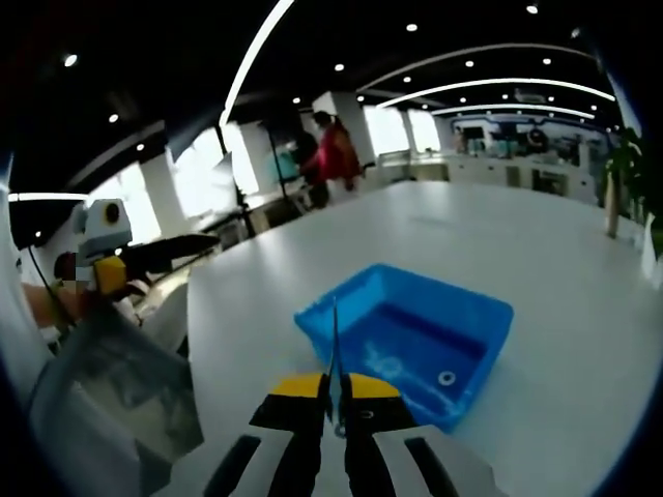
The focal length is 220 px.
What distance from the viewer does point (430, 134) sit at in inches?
196.66

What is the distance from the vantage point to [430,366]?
172mm

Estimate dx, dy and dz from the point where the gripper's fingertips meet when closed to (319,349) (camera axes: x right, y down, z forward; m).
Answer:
(-0.018, 0.018, 0.073)

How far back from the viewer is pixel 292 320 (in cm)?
29.1

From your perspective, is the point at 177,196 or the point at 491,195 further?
the point at 177,196

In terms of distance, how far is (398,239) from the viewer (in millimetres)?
451

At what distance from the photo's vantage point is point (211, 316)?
346 millimetres

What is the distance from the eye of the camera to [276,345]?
0.826 ft

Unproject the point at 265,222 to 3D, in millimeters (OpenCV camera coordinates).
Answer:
(-932, -587, 2844)

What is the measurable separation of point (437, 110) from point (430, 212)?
21.266ft

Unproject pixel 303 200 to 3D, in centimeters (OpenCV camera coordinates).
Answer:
(-36.6, -75.6, 246.4)

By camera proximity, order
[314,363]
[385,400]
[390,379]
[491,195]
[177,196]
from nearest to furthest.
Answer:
[385,400]
[390,379]
[314,363]
[491,195]
[177,196]

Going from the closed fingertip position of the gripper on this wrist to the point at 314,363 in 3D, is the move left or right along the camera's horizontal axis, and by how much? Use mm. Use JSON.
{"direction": "left", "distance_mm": 25}

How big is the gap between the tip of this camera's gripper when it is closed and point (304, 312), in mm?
92

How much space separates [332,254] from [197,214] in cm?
399.2

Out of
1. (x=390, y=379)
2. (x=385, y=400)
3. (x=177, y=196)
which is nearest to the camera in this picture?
(x=385, y=400)

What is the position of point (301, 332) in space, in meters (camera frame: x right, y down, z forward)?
(-0.040, 0.084, 0.263)

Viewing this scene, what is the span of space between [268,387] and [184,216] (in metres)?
4.239

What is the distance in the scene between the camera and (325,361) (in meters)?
0.204

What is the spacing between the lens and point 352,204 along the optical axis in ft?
2.844

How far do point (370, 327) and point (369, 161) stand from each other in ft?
13.185

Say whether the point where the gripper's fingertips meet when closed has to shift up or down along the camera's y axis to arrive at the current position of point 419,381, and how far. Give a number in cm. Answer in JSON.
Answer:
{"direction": "down", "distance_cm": 3.9}

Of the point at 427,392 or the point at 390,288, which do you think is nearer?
the point at 427,392

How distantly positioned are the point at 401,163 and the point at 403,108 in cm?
417.9

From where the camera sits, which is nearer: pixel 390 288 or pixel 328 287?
pixel 390 288

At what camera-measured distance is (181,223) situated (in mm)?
3303

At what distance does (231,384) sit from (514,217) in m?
0.659
